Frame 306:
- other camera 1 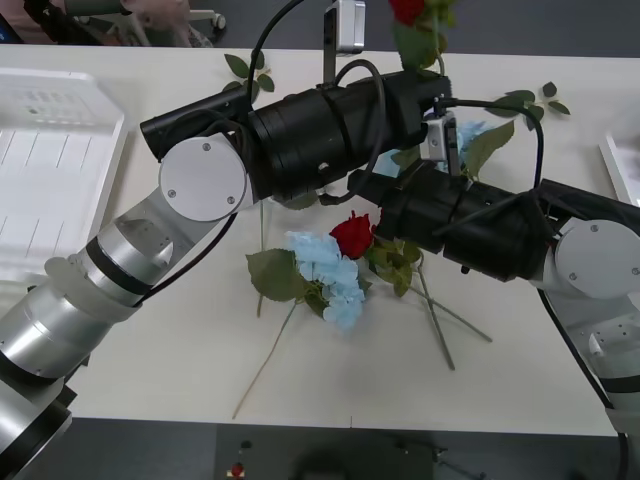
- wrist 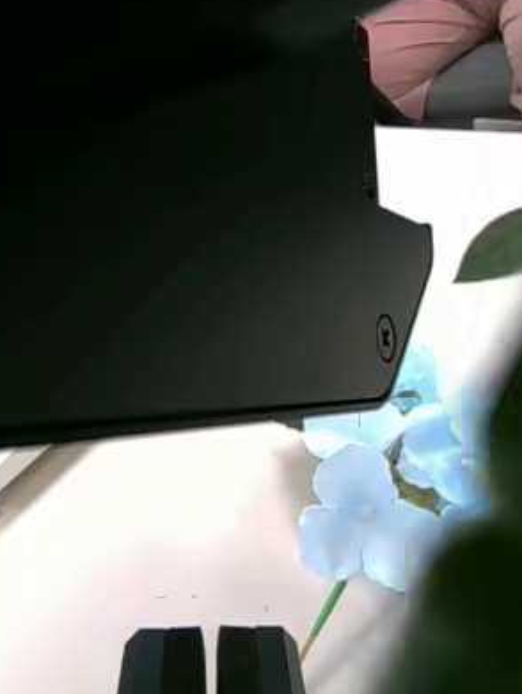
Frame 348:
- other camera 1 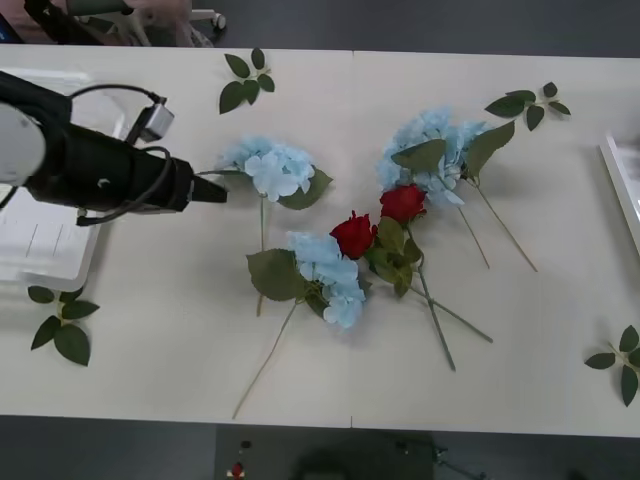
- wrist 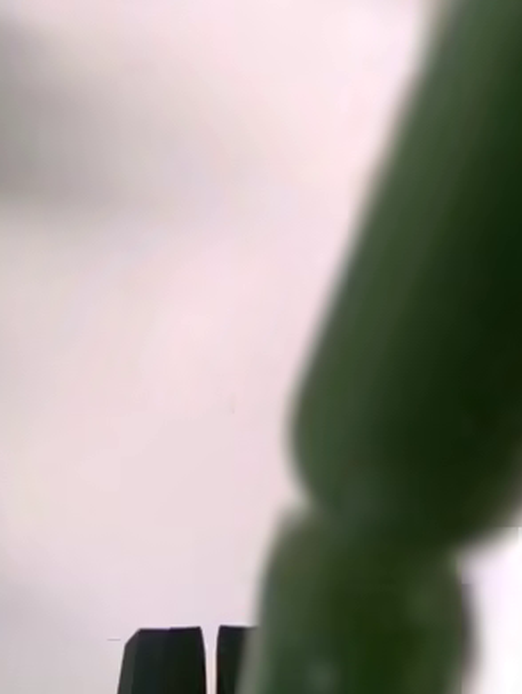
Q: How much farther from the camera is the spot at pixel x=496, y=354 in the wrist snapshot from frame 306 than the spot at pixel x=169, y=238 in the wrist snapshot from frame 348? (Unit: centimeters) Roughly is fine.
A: 19 cm
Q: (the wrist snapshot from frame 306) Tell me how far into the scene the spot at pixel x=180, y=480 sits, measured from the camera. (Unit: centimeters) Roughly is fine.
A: about 49 cm
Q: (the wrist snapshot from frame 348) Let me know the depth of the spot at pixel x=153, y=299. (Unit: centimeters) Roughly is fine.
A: about 25 cm
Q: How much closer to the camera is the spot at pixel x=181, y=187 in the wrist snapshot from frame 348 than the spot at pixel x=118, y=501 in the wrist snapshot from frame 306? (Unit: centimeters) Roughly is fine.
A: 26 cm
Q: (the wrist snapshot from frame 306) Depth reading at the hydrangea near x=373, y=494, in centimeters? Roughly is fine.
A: about 29 cm
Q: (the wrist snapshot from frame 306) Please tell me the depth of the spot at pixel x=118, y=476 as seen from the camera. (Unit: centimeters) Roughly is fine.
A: about 52 cm
